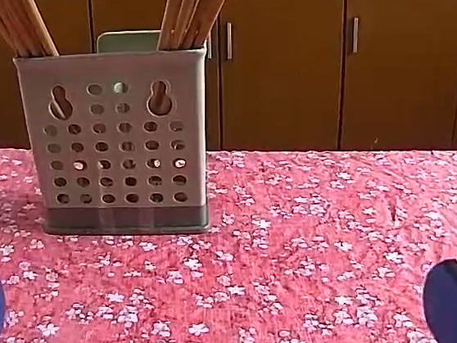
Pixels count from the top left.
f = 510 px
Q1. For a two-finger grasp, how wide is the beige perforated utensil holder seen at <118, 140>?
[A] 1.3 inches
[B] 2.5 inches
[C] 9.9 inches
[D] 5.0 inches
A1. [D] 5.0 inches

